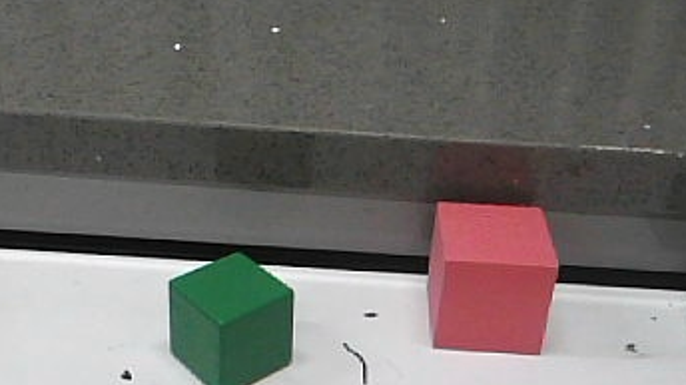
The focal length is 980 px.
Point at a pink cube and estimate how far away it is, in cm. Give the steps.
Position in the image: (493, 260)
Opposite edges: (488, 349), (497, 205)
Span in the image = √((497 - 488)² + (349 - 205)²) = 144 px
Real span ≈ 8.0 cm
Depth = focal length · real span / span in the image = 980 · 8.0 / 144 = 54.4 cm
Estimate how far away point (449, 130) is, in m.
0.559
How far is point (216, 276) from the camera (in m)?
0.508
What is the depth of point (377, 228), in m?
0.589
